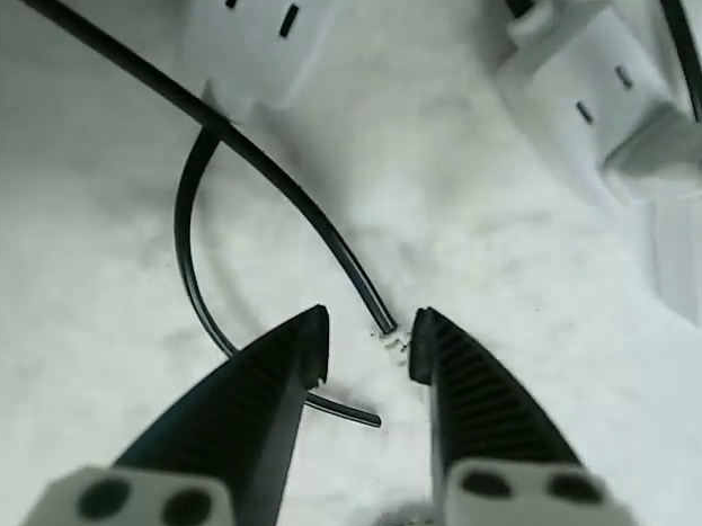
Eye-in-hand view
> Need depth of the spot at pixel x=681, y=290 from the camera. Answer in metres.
0.174 metres
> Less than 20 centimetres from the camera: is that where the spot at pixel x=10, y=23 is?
yes
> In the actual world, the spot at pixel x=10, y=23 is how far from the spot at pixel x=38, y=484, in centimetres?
14.0 centimetres
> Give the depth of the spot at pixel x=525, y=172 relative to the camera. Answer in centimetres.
15.4 centimetres
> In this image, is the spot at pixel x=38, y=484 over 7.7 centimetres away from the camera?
yes
